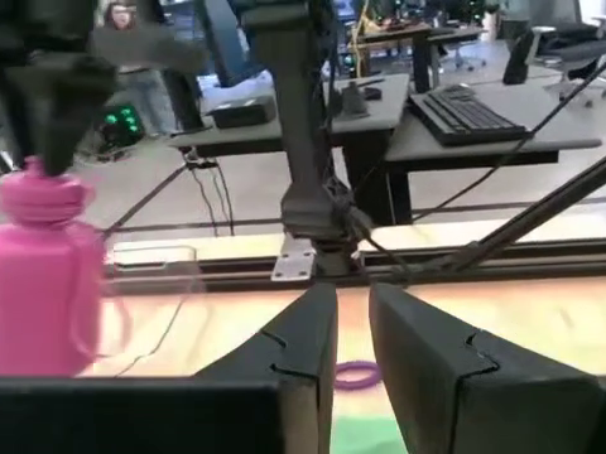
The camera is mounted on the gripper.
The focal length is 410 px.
Question: distance camera point (309, 140)
(in centimetres)
Answer: 49.8 centimeters.

Question: Depth order question: does point (318, 213) come after point (128, 284) going away from the camera?
Answer: Nope.

Question: Work out how far point (587, 262) is from the camera's viewpoint. (in centimetres)
Answer: 53.3 centimeters.

